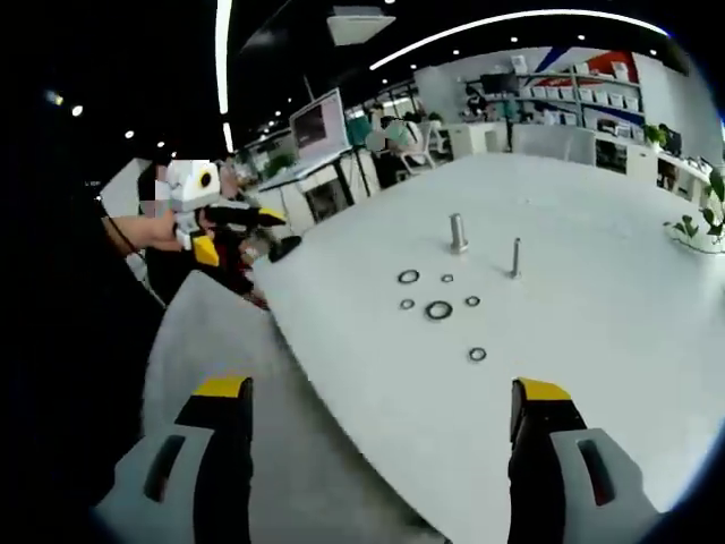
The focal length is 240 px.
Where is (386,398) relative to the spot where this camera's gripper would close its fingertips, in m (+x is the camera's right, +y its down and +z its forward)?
(0.013, 0.064, 0.102)

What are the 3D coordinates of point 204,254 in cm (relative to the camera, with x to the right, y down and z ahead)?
(-22.0, -3.0, 26.4)

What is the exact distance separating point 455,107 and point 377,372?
409.7 cm

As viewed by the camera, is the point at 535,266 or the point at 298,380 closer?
the point at 298,380

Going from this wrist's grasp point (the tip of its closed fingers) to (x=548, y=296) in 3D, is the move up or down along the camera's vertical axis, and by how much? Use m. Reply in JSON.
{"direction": "up", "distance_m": 0.036}

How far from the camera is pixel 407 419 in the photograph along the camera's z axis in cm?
19.8

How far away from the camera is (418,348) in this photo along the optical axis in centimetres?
27.2

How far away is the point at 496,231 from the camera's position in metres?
0.442

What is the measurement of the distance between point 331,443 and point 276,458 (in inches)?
2.60

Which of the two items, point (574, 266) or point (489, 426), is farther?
point (574, 266)

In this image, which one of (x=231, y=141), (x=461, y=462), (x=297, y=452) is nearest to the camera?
(x=461, y=462)

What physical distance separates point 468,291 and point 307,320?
10.42 inches

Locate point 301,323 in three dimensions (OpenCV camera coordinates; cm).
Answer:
(-11.8, 7.9, 39.6)

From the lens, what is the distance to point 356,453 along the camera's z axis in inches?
7.09

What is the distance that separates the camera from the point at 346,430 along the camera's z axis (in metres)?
0.207

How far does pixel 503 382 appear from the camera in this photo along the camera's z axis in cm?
19.2

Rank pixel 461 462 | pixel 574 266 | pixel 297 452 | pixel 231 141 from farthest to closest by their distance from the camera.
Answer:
pixel 231 141, pixel 574 266, pixel 297 452, pixel 461 462

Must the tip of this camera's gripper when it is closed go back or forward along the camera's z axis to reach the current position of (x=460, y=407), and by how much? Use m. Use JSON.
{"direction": "forward", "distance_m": 0.064}

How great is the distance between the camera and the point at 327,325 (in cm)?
36.9

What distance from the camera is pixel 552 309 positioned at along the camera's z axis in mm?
235

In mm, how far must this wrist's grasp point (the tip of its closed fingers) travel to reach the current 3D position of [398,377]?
132

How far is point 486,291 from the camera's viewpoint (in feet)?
1.021

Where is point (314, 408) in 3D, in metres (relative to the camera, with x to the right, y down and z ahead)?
(-0.064, 0.150, 0.240)

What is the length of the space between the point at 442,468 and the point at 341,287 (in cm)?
36.3

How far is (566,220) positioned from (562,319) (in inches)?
12.29

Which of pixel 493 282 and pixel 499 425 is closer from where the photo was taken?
pixel 499 425

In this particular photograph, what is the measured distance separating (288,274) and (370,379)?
17.06 inches
